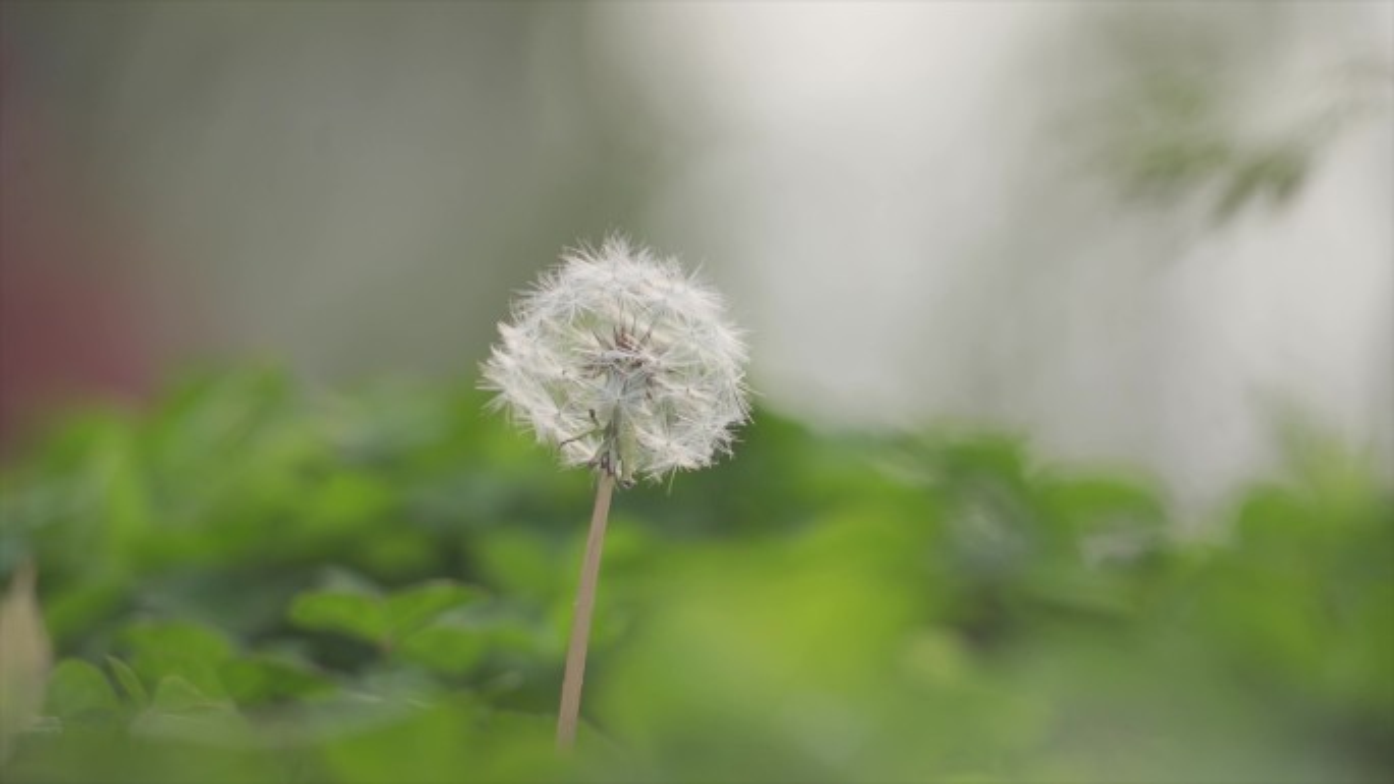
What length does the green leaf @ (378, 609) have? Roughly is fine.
4 centimetres, roughly.
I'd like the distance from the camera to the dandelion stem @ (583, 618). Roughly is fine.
Looks like 39 centimetres.
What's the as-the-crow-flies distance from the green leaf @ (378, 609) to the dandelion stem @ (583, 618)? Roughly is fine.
Looks like 12 centimetres.
